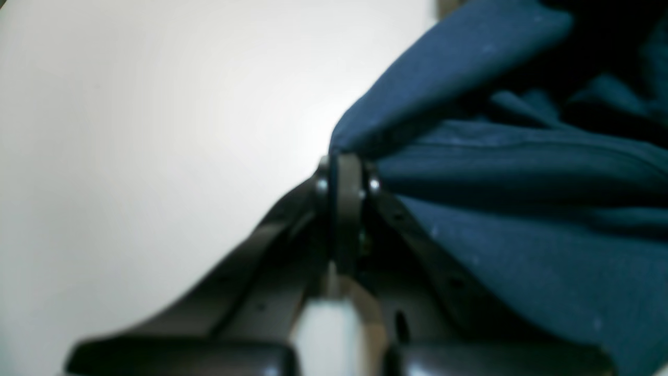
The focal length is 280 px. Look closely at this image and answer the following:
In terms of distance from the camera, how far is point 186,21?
0.18m

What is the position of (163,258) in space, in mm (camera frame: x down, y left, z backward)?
(30, 78, -125)

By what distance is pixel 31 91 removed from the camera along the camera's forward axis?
0.526 feet

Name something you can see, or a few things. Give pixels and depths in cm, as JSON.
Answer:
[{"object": "fabric", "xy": [522, 172], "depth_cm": 12.2}]

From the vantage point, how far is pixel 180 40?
0.17 metres

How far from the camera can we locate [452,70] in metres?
0.13

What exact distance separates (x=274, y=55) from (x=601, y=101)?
0.18m

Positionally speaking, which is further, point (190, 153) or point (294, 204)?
point (190, 153)

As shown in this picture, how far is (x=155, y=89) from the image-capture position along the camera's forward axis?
159 mm

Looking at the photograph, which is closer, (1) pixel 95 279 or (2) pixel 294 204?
(2) pixel 294 204

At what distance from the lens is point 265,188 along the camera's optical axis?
13.6cm

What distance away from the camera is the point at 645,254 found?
0.392 feet

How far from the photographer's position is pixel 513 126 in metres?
0.14

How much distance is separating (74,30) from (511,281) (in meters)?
0.28

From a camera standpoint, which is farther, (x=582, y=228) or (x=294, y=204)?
(x=582, y=228)

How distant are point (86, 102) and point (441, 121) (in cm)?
19.3

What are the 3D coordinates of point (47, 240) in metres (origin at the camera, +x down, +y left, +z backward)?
(0.023, 0.137, -0.130)

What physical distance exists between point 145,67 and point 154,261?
117 millimetres
